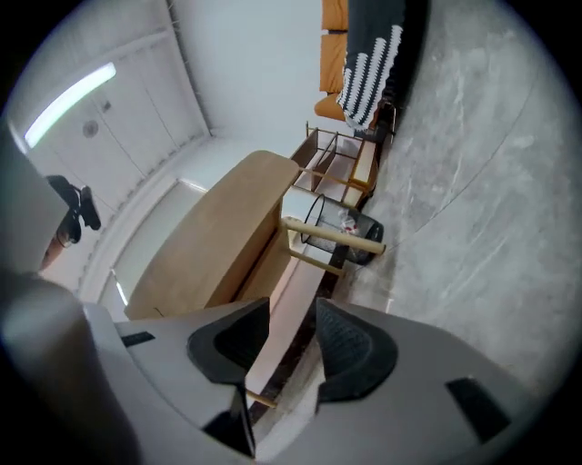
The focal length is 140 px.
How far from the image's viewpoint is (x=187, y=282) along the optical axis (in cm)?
15.4

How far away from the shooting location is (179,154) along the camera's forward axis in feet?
5.649

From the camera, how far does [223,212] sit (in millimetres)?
205

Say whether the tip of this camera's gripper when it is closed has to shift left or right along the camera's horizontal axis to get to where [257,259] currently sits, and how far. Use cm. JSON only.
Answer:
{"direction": "left", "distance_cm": 10.4}

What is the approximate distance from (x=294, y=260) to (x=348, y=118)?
97.4cm

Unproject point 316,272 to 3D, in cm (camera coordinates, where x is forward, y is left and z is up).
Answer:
(91.6, -15.5, -28.1)

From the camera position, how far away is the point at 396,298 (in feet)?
0.759

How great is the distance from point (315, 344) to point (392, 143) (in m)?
1.282

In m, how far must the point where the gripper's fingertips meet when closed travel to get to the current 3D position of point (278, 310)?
0.834

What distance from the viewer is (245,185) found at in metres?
0.232

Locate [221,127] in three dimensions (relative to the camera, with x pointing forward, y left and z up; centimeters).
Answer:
(189.8, 125.6, 182.8)

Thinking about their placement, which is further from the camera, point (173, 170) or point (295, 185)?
point (173, 170)

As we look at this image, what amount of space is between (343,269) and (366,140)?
122.4cm

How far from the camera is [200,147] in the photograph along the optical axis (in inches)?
75.54

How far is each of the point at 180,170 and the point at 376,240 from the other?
2.500 m

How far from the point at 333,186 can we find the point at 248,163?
3.770 feet

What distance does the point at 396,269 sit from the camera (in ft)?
0.926

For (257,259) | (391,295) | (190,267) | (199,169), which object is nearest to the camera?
(190,267)

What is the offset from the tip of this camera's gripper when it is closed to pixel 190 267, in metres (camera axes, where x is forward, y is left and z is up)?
(0.056, 0.137, 0.004)

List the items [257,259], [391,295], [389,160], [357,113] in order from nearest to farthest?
[391,295] → [257,259] → [357,113] → [389,160]

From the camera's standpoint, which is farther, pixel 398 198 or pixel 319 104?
pixel 319 104

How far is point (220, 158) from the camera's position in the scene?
1645 millimetres

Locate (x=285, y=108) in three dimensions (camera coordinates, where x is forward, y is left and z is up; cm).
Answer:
(131.3, 10.0, 147.7)

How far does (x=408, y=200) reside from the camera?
0.336m

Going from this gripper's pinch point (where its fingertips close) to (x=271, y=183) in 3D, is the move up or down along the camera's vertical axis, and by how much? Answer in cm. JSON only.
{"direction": "up", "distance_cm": 14.1}

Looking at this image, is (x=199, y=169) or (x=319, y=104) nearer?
(x=319, y=104)

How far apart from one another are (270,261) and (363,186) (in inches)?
32.16
